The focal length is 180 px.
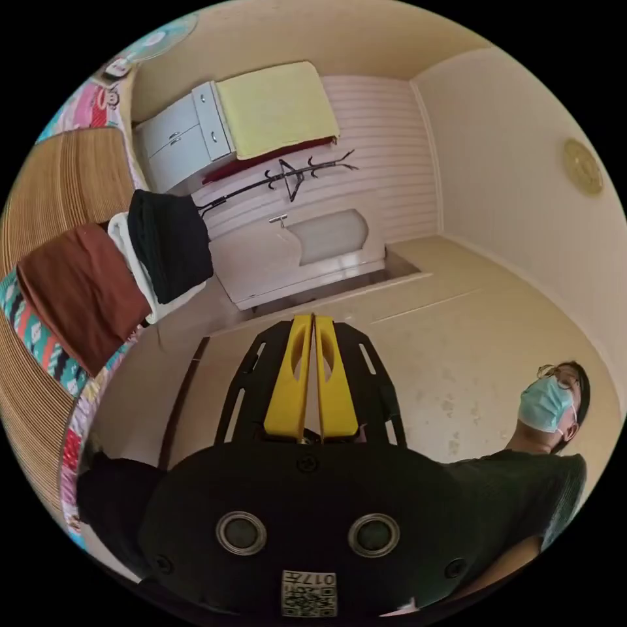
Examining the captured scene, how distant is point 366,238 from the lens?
1.993m

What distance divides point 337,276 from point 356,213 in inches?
31.39

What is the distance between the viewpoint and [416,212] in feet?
6.080

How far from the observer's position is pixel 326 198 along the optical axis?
1.645 meters

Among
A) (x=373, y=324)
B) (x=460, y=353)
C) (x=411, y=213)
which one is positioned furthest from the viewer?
(x=411, y=213)

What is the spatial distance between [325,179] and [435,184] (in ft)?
4.622

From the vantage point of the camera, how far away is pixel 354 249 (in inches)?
81.37

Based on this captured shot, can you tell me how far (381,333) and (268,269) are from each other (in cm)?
159.1

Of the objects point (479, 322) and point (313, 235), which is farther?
point (313, 235)

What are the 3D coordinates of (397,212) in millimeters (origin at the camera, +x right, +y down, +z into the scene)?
(958, -1282, 1845)

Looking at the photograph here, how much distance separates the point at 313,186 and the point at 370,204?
651mm

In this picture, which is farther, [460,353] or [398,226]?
[398,226]

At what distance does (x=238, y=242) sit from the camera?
1867 millimetres

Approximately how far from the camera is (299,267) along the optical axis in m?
2.136

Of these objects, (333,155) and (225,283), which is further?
(225,283)

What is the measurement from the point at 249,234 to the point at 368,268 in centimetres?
149.1

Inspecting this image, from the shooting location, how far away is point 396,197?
68.14 inches

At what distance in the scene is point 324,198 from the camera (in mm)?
1650

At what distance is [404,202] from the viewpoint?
1773 millimetres

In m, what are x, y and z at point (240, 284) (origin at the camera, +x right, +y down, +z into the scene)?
(-0.962, -0.457, 2.185)

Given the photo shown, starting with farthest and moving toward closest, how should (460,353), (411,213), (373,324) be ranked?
1. (411,213)
2. (373,324)
3. (460,353)

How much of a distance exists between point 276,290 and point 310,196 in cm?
119.8

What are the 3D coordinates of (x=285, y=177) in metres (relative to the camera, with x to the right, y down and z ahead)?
(-0.296, -1.356, 1.428)
